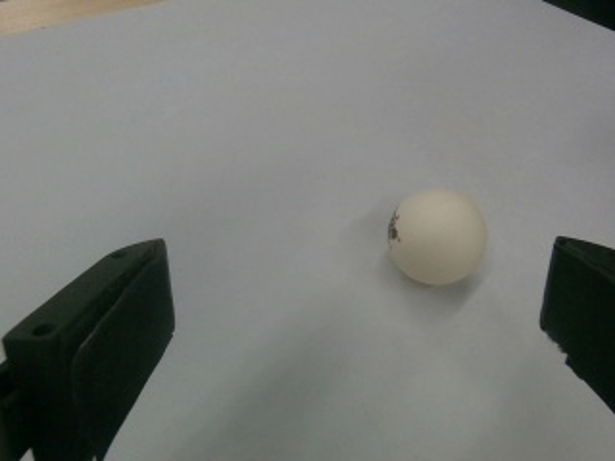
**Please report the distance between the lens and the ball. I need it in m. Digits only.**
0.158

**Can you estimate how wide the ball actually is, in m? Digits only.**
0.038

